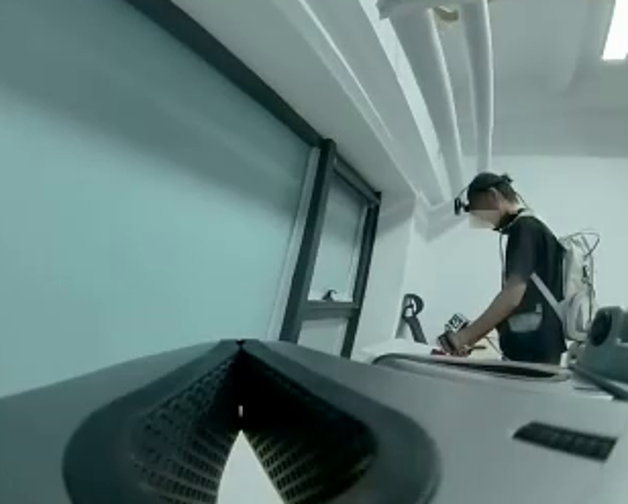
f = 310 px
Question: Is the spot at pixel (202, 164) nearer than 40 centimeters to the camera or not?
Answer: No

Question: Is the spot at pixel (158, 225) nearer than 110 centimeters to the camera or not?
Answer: Yes

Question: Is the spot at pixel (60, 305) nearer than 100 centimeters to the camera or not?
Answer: Yes

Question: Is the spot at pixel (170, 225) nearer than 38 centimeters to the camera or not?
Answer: No

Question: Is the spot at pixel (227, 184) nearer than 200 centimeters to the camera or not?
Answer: Yes

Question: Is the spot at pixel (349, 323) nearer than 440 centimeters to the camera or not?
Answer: Yes

